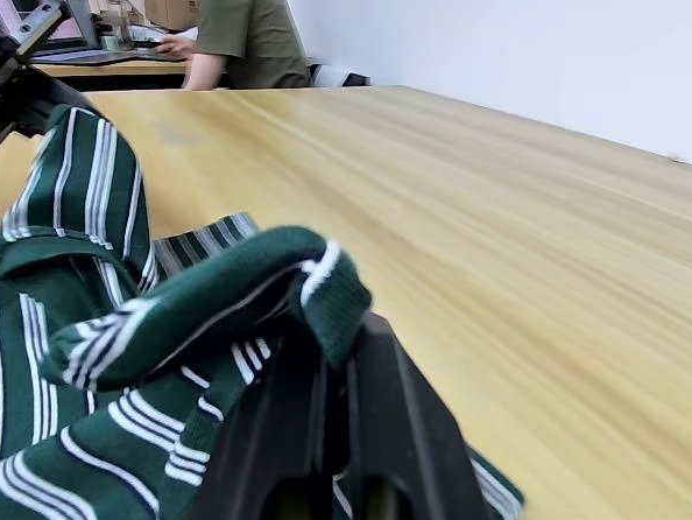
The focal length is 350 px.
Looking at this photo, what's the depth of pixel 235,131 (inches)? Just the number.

23.0

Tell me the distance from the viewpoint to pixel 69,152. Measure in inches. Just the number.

8.4

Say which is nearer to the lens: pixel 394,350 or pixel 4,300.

pixel 394,350

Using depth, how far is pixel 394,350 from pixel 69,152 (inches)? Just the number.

9.5

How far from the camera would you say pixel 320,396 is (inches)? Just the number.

2.4

